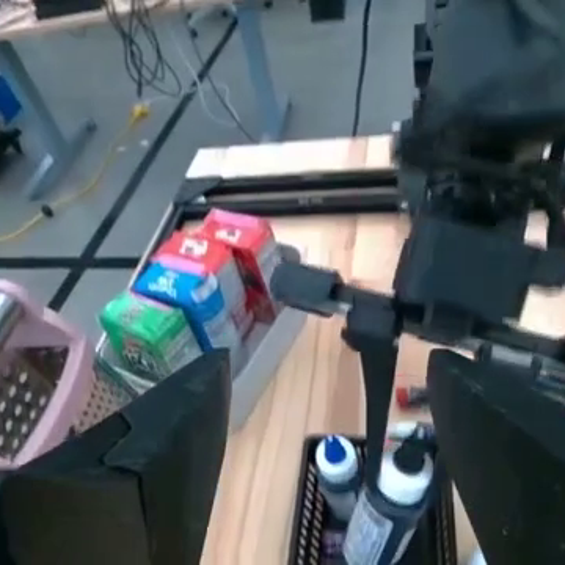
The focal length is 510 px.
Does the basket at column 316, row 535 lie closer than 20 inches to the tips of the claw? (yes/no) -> Yes
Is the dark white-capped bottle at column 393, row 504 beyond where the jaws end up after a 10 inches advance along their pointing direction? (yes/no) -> No
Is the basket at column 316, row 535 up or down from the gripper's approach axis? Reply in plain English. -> For pointing at the basket at column 316, row 535, the required vertical shift in the gripper frame is down.
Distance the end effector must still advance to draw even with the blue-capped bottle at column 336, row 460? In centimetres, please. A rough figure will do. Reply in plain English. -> The remaining forward travel before the fingers are even with the blue-capped bottle at column 336, row 460 is 19 centimetres.
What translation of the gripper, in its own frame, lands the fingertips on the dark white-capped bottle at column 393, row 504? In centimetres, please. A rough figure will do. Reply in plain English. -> The fingertips will meet the dark white-capped bottle at column 393, row 504 after a gripper-frame move of 5 centimetres right, 17 centimetres down and 15 centimetres forward.
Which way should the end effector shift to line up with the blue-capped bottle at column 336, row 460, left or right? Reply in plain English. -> In this image, the blue-capped bottle at column 336, row 460 sits on the gripper's right.
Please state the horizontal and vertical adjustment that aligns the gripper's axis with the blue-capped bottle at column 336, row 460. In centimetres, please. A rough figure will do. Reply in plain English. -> To center the blue-capped bottle at column 336, row 460 on the tool axis, the gripper moves 2 centimetres right and 17 centimetres down.
